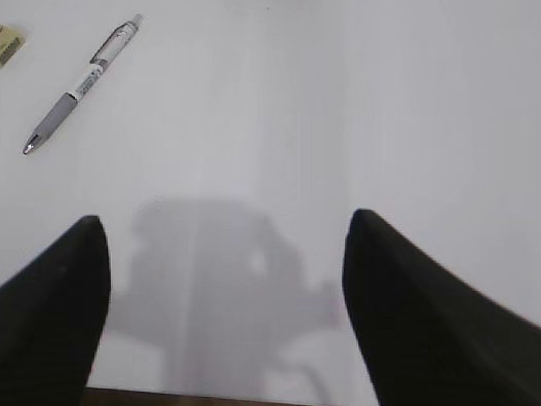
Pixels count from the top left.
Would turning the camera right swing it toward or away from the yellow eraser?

away from

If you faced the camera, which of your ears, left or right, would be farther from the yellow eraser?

left

